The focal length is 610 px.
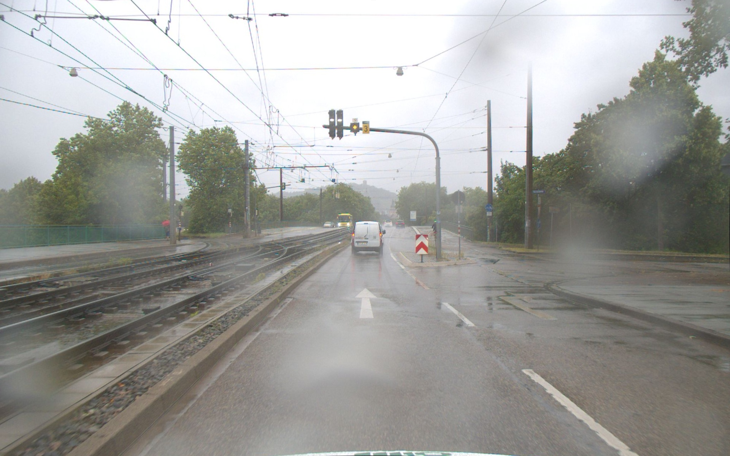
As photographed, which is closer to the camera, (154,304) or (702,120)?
(154,304)

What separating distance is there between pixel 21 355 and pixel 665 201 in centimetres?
4295

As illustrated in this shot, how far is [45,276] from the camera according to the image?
55.7 feet

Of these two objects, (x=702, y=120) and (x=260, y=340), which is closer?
(x=260, y=340)

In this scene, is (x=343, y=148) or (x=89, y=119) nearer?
(x=343, y=148)

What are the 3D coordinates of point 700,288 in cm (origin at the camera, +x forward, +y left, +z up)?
(1428, -765, -143)

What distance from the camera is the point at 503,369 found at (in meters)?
6.86

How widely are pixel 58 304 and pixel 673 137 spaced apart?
117 feet

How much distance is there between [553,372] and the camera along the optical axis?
6.75 meters

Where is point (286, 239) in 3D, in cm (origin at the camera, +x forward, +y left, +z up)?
(6105, 843, -146)

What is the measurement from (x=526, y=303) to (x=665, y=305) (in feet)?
8.50

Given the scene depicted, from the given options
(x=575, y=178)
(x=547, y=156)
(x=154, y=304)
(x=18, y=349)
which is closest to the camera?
(x=18, y=349)

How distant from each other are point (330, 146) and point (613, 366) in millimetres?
20632

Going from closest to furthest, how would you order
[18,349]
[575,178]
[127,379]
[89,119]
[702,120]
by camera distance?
[127,379], [18,349], [702,120], [575,178], [89,119]

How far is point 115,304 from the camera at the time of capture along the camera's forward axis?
38.0 feet

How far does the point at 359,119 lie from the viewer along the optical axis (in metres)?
26.4

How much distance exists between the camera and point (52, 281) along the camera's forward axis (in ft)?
57.2

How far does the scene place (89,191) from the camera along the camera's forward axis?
170 ft

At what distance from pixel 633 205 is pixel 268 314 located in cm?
3829

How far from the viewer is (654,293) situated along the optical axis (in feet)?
44.3

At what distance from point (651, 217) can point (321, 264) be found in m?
29.1

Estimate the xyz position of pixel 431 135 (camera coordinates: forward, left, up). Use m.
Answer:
(24.56, -2.41, 3.38)

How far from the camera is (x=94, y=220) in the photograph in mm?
48001
